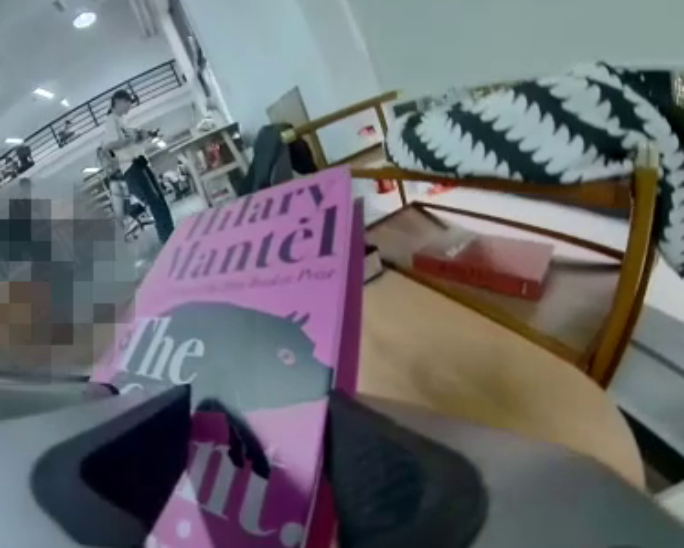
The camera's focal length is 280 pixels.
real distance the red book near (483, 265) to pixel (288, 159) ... 75.7cm.
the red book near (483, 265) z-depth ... 52.2cm.
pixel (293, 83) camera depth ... 118.5cm.
